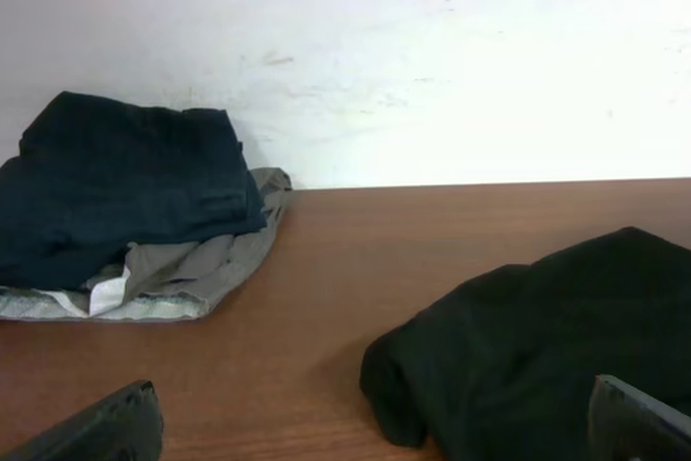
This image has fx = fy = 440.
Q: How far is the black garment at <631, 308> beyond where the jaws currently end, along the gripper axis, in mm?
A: 233 mm.
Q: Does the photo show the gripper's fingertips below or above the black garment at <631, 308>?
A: Below.
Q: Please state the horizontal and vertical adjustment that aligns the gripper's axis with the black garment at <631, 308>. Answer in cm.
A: 20.9 cm to the right, 13.3 cm down.
